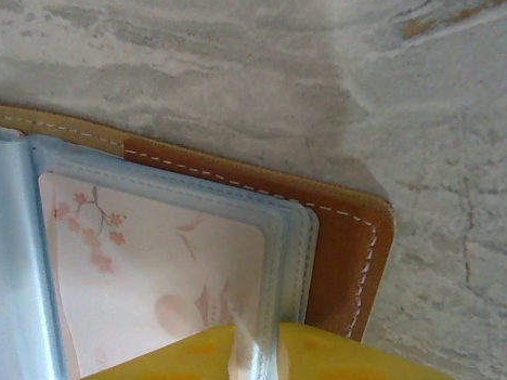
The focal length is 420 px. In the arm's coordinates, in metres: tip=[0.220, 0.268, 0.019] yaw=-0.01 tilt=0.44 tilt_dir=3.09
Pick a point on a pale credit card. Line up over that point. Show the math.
Pale credit card: pixel (152, 270)
Spot straight below the gripper: (260, 343)
Error right in the picture ≈ -0.023 m
Error up in the picture ≈ 0.016 m
Picture right, in the arm's axes = (cos(yaw), sin(yaw)) = (cos(-0.01), sin(-0.01)) = (1.000, -0.010)
Picture up, in the arm's axes = (-sin(yaw), cos(yaw)) = (0.010, 1.000)
Move = error right × picture right + error up × picture up = -0.023 × (1.000, -0.010) + 0.016 × (0.010, 1.000) = (-0.023, 0.016) m
Target = tip + move = (0.220, 0.268) + (-0.023, 0.016) = (0.197, 0.284) m
Length of the move = √((-0.023)² + 0.016²) = 0.028 m
Lined up before the move (within 0.02 m)? 0.028 ≥ 0.02, so no
